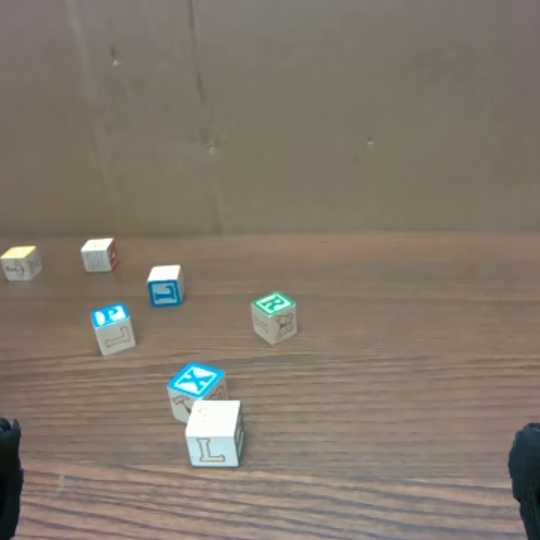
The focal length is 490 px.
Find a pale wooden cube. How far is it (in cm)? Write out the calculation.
Position in the image: (215, 426)
Endpoints: (214, 401), (214, 465)
Size in the image = 465 - 401 = 64 px
Real size ≈ 3.9 cm
Depth = focal length · real size / size in the image = 490 · 3.9 / 64 = 29.9 cm
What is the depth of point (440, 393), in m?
0.352
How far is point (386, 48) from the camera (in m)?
0.525
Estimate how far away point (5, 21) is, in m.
0.563
